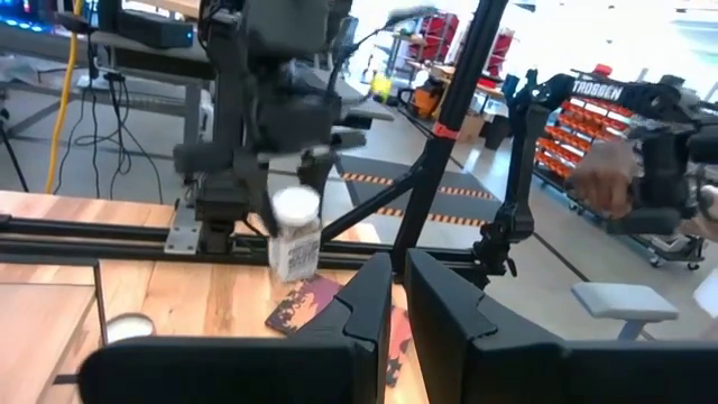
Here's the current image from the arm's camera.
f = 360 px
[request] Report the point-to-point distance between the point at column 122, row 152 and the point at column 272, row 257.
A) 153.7 centimetres
B) 239.1 centimetres
C) 372.0 centimetres
D) 98.8 centimetres
[reply] B)
[request] Is the point at column 167, row 125 less than 500 centimetres away from where the picture was taken?
A) No
B) Yes
[reply] B)
[request] Of the two, the point at column 272, row 257 and the point at column 498, row 223, which is closest to the camera?
A) the point at column 498, row 223
B) the point at column 272, row 257
[reply] B)
[request] I need to know if the point at column 122, row 152 is closer than 400 centimetres to the camera.
A) No
B) Yes
[reply] B)
